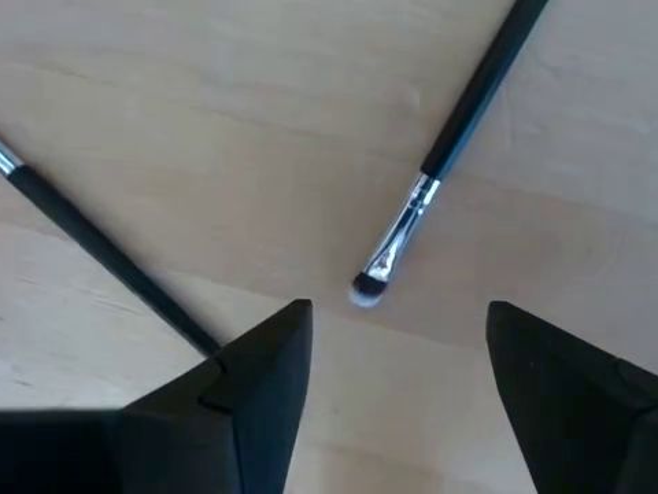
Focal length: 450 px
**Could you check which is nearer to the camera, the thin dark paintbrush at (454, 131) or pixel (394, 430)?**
The thin dark paintbrush at (454, 131) is closer to the camera.

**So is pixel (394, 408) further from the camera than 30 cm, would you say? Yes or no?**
no

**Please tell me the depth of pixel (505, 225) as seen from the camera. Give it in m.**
It's about 0.107 m away.

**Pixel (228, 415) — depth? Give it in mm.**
59 mm from the camera.

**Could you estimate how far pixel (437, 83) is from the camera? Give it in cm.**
Depth: 9.8 cm.

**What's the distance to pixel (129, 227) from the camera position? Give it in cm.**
It's 12.8 cm away.

